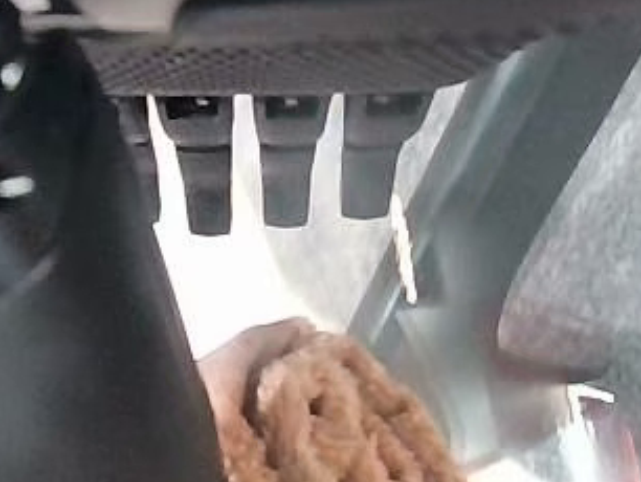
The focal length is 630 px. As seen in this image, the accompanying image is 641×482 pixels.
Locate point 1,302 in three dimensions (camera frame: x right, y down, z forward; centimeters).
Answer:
(-3.2, 0.6, 6.0)

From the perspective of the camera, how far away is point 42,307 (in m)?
0.063

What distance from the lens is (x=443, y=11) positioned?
0.207 feet

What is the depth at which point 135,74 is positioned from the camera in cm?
7.7

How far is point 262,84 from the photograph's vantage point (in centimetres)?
8.1

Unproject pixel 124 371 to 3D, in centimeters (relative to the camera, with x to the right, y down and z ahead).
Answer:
(-2.4, 1.6, 7.3)

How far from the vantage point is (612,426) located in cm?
64.9

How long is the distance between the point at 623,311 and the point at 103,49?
0.660 meters

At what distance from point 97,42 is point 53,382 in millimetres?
38

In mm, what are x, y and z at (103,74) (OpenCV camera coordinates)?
(-27, -21, 77)

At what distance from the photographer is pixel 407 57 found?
0.240 ft

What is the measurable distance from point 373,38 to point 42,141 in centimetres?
3.5

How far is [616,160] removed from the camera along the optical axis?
0.652 metres

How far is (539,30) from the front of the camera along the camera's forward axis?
0.222 ft

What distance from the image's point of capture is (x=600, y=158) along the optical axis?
2.180 feet
